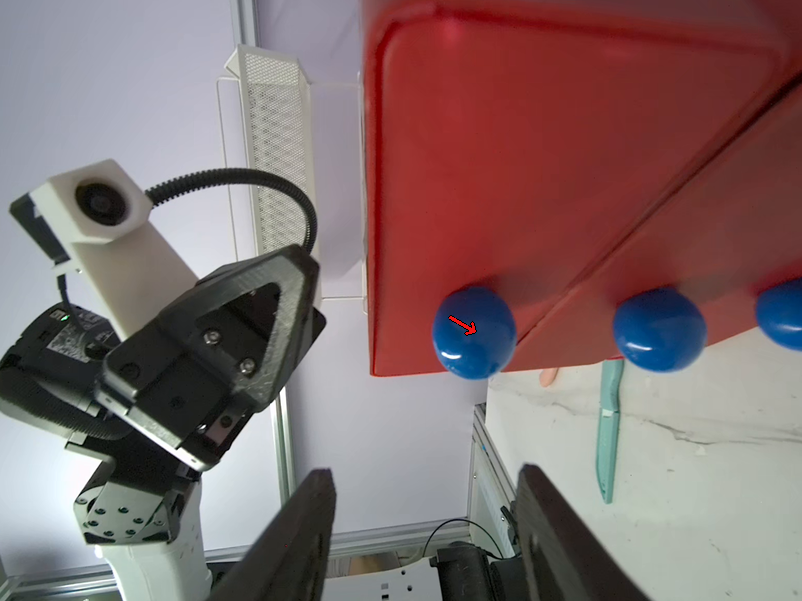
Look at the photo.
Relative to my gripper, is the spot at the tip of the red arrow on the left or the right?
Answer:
Right
